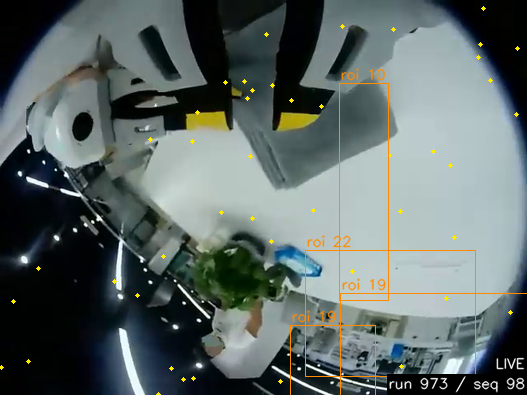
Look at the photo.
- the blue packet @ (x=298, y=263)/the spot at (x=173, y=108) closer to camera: spot at (x=173, y=108)
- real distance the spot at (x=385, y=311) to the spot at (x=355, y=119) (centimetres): 100
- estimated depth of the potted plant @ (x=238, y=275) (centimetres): 58
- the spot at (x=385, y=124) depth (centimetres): 15
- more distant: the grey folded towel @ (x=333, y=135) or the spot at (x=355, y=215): spot at (x=355, y=215)
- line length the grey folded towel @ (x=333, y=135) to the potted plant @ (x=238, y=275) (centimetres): 54
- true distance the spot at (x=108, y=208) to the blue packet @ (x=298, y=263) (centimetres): 631
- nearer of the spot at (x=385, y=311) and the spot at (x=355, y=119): spot at (x=355, y=119)
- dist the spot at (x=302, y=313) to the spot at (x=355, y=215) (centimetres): 221
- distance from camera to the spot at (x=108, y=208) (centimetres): 429
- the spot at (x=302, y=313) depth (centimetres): 192
